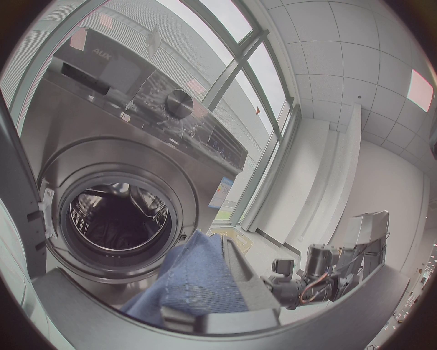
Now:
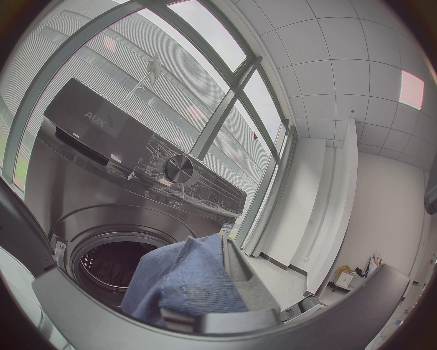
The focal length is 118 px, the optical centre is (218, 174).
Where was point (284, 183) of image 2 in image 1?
[284, 161]
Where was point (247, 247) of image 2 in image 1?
[244, 222]
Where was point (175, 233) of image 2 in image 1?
[172, 180]
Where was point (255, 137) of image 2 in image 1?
[258, 111]
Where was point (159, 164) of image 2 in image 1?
[159, 96]
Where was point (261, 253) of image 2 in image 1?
[258, 229]
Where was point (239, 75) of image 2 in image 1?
[244, 46]
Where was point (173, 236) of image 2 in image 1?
[169, 183]
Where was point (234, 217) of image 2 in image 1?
[234, 172]
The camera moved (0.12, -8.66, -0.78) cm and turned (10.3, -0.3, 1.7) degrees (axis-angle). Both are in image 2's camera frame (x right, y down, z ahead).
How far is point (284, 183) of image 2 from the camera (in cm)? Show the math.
Same point in image 1: (284, 161)
Lens distortion: too large to triangulate
Depth by eye ≈ 226.2 cm
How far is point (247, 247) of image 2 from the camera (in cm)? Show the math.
Same point in image 1: (244, 222)
Lens distortion: too large to triangulate
Depth by eye ≈ 189.8 cm
